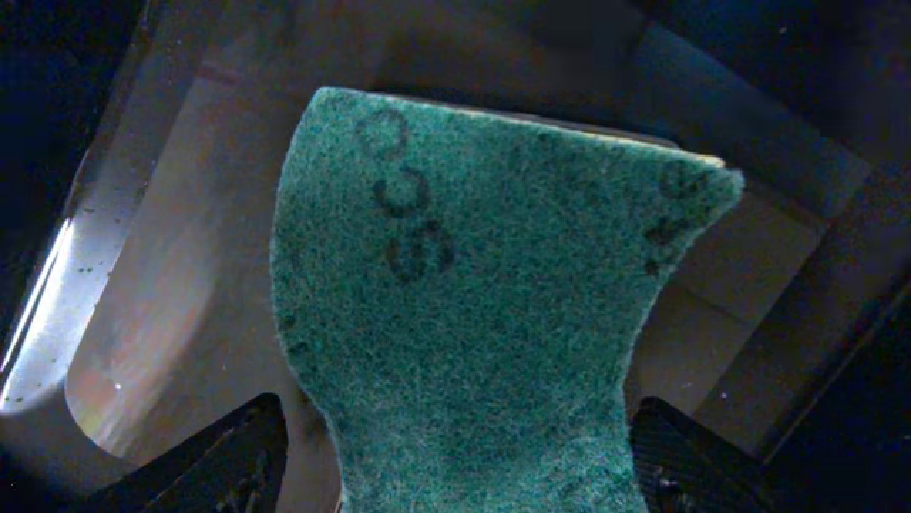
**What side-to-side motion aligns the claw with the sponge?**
right 5 mm

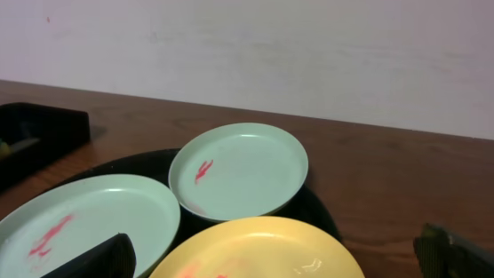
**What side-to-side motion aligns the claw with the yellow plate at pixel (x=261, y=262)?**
left 6 mm

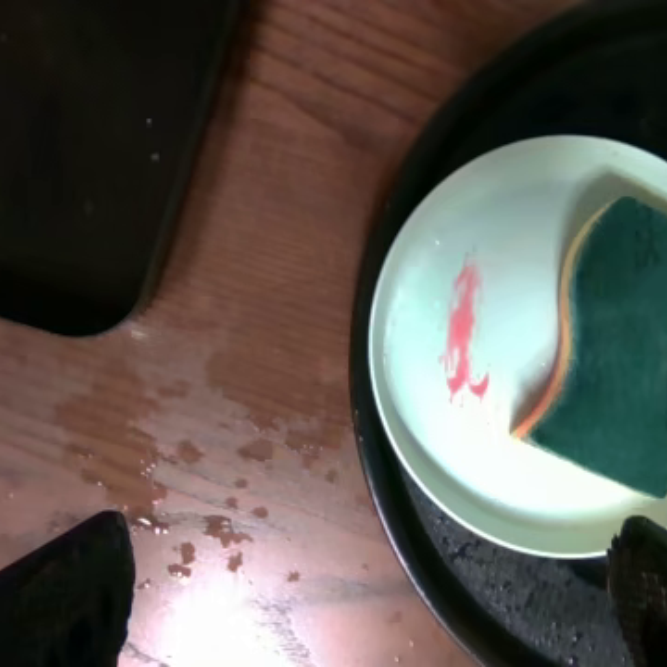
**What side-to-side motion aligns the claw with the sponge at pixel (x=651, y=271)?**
right 118 mm

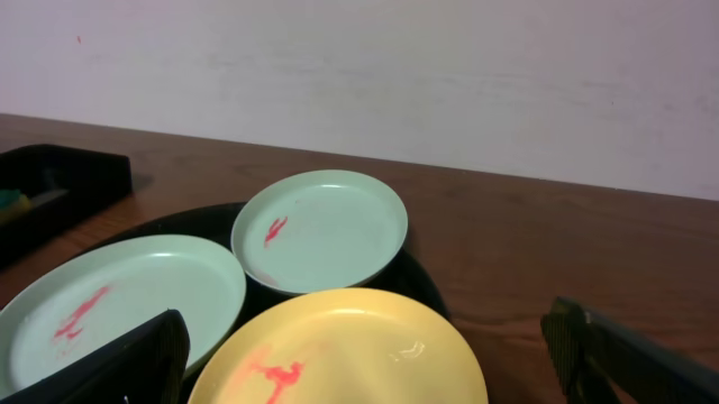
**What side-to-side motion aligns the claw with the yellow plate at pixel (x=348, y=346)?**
left 6 mm

